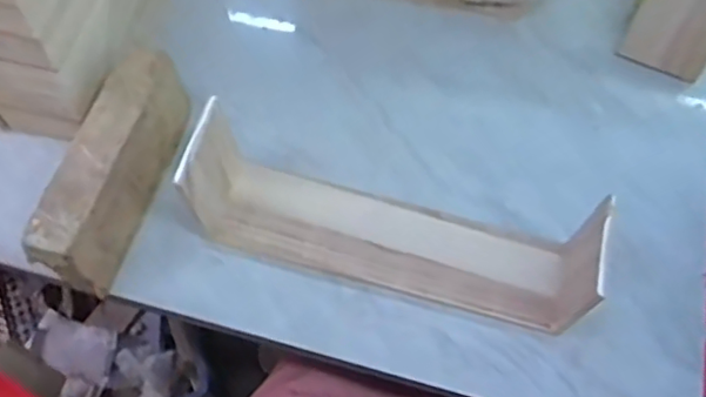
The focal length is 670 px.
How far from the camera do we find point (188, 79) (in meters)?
0.692

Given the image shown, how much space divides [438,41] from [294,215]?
0.860ft

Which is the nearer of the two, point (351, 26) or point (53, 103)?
point (53, 103)

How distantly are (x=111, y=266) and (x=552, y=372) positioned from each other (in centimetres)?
40.5

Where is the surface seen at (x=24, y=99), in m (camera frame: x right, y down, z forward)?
(-0.300, -0.090, 0.603)

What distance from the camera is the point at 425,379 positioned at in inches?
23.20

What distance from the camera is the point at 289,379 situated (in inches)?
27.64

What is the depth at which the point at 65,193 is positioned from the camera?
1.768 feet

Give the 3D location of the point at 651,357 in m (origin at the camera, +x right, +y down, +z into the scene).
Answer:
(0.266, 0.142, 0.600)

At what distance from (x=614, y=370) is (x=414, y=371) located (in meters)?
0.177

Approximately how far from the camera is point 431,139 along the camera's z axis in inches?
27.02

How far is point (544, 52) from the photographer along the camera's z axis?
74.3 centimetres

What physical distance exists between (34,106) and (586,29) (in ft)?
1.941

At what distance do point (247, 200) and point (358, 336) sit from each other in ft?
0.538

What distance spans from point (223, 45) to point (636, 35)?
1.465ft

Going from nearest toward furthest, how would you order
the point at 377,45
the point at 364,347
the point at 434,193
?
1. the point at 364,347
2. the point at 434,193
3. the point at 377,45

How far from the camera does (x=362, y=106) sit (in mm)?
705

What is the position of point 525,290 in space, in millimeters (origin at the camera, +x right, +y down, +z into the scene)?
(159, 85, 616)

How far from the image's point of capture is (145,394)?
119.2cm

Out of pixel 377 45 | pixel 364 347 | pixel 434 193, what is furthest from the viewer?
pixel 377 45

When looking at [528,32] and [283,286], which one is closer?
[283,286]

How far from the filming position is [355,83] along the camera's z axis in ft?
2.349

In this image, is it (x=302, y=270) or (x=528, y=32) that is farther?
(x=528, y=32)
